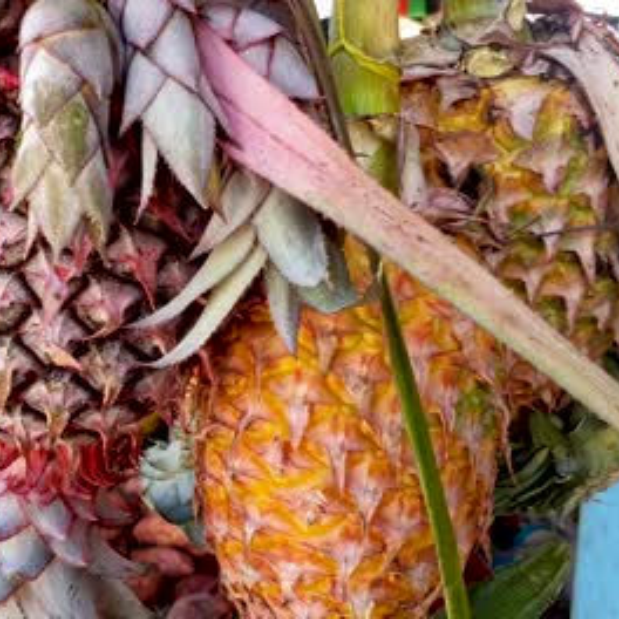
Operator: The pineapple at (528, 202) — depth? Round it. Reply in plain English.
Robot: The depth of the pineapple at (528, 202) is 31 inches.
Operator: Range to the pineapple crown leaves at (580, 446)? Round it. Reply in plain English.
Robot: The pineapple crown leaves at (580, 446) is at a depth of 35 inches.
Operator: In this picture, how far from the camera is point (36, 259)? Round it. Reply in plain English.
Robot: The camera sees point (36, 259) at a depth of 27 inches.
